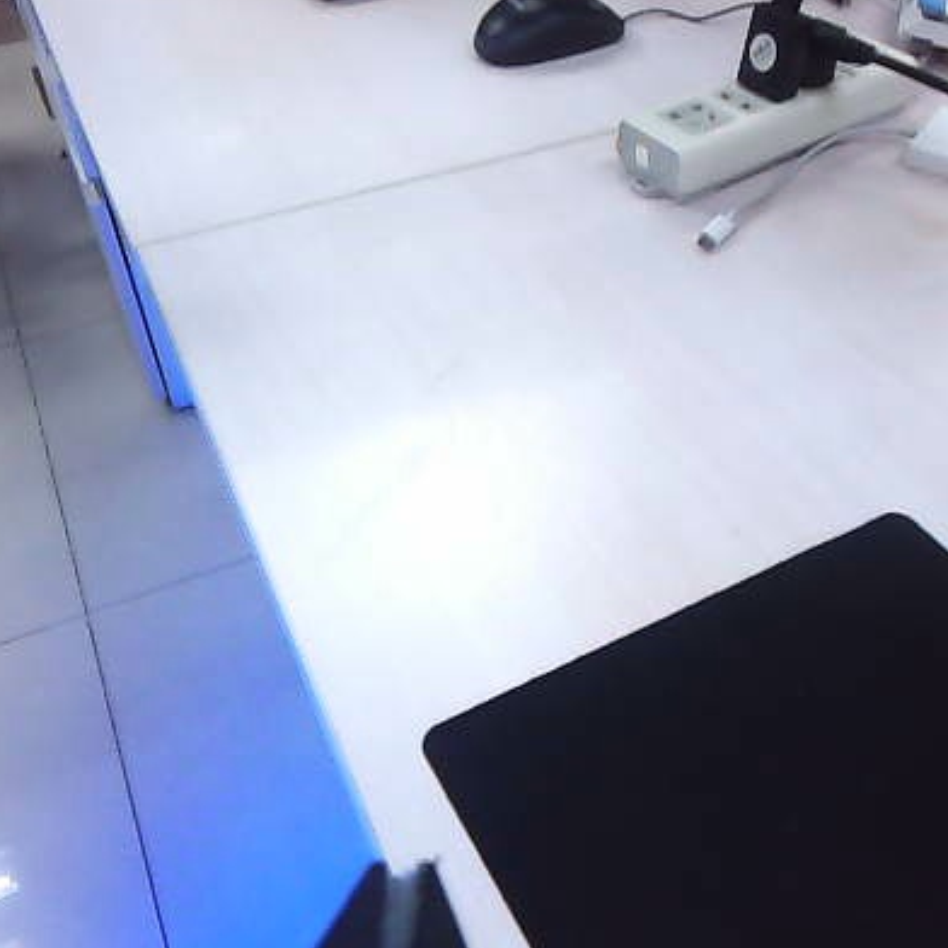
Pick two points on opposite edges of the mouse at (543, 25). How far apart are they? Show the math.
Actual size ≈ 10.3 cm
Edges: (480, 25), (622, 25)
Size in the image = 622 − 480 = 142 px
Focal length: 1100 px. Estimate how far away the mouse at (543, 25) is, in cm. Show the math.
Depth = focal length × actual size / size in the image = 1100 × 10.3 / 142 = 79.8 cm
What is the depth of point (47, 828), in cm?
119.4
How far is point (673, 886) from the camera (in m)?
0.34
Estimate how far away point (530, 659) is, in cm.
40.4
